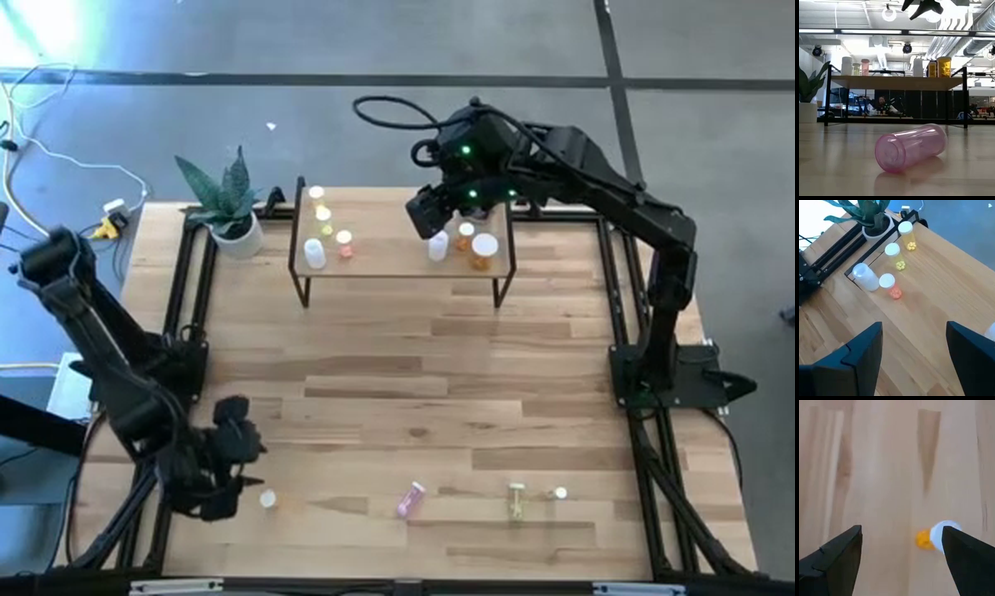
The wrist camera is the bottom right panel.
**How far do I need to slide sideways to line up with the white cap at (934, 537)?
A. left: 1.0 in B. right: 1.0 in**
B. right: 1.0 in

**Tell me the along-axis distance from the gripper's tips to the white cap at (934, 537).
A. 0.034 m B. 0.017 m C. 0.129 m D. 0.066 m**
A. 0.034 m

